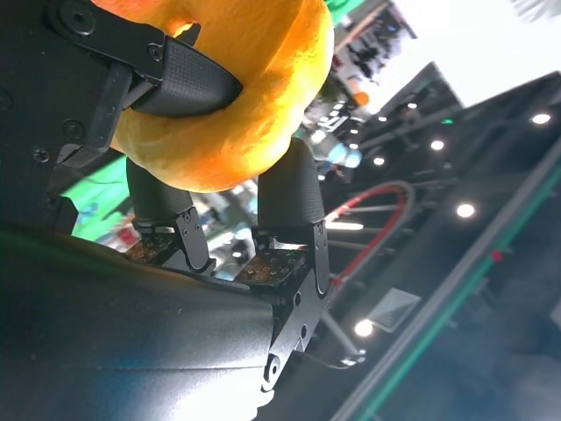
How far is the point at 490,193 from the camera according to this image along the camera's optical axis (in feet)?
11.865

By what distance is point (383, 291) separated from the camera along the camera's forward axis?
138.66 inches

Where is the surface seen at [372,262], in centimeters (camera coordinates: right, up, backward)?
(105.1, -62.6, -401.6)

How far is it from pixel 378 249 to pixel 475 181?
53.67 inches

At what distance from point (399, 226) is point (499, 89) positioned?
2048mm

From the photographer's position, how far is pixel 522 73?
2.224 m

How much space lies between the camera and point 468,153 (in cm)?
433.2

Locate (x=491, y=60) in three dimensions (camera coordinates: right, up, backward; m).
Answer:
(1.412, 1.018, -2.293)

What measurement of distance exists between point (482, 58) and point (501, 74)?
0.175 meters

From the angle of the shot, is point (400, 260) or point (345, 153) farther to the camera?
point (400, 260)

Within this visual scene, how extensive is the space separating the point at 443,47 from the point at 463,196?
1950mm

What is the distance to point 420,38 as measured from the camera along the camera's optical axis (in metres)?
2.529

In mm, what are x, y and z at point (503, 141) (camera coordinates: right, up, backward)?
(2641, 817, -4054)

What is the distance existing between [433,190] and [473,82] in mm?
1963

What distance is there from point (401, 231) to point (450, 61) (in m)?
2.169

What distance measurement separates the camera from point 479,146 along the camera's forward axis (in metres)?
4.273

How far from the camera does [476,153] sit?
4.230 m

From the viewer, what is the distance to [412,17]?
2.466m

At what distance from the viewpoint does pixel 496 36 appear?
2172 millimetres
